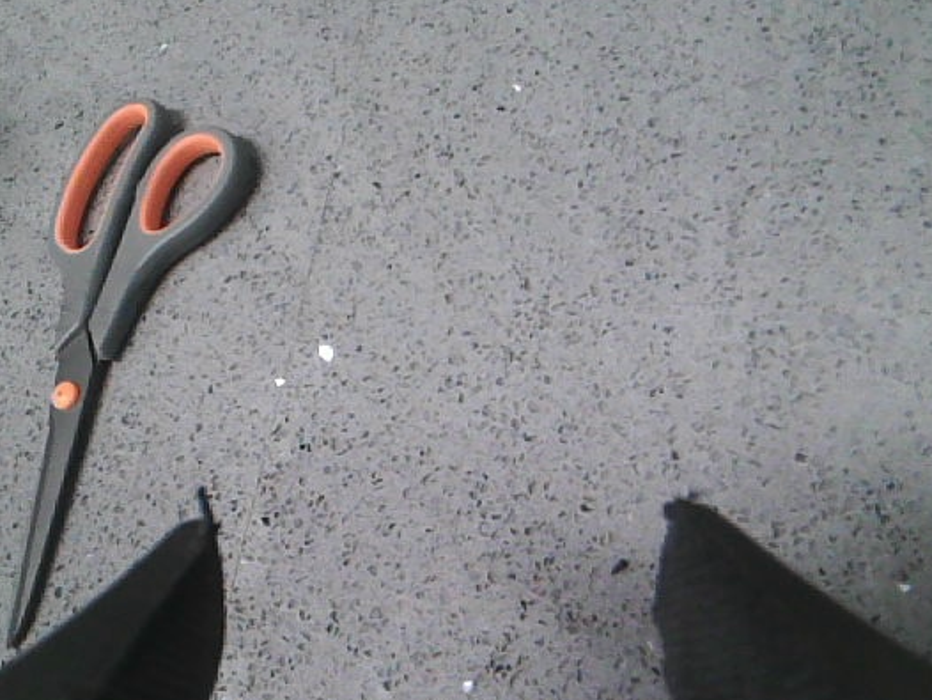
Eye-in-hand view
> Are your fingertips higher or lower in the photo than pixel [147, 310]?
lower
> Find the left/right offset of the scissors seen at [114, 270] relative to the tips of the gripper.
left by 4.6 in
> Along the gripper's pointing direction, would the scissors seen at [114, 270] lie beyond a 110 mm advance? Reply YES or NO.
YES
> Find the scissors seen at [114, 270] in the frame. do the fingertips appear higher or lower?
lower
